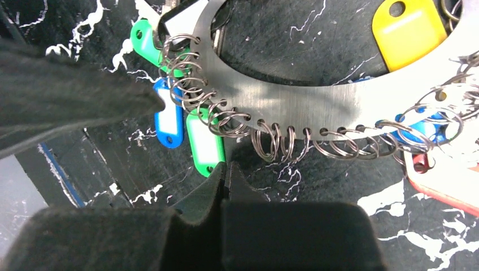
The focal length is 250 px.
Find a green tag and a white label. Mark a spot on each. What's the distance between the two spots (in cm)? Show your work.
Green tag: at (205, 141), depth ≈ 15.7 cm
White label: at (170, 124), depth ≈ 16.7 cm
Offset across the image ≈ 2.8 cm
Depth offset = 16.7 - 15.7 = 1.0 cm
Straight-line distance = √(offset across the image² + depth offset²) = √(2.8² + 1.0²) = 3.0 cm
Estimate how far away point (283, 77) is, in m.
0.132
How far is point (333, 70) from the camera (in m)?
0.122
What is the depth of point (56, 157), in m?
0.242
